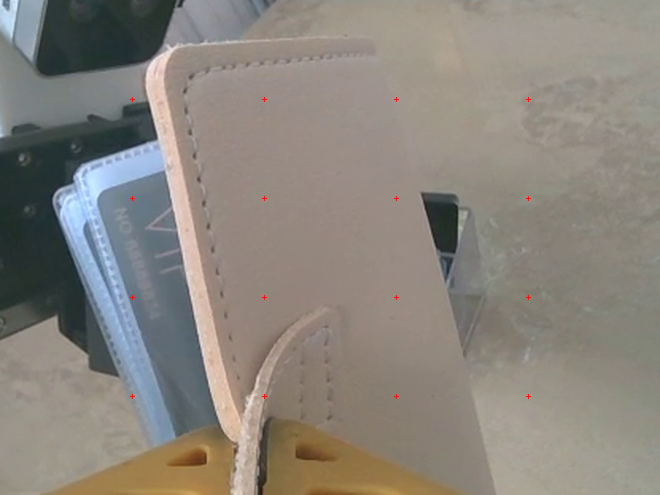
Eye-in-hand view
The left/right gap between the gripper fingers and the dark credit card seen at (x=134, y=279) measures 1.0 in left.
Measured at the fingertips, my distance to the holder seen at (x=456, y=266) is 12.5 in.
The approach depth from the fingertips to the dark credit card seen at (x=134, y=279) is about 1.6 in.
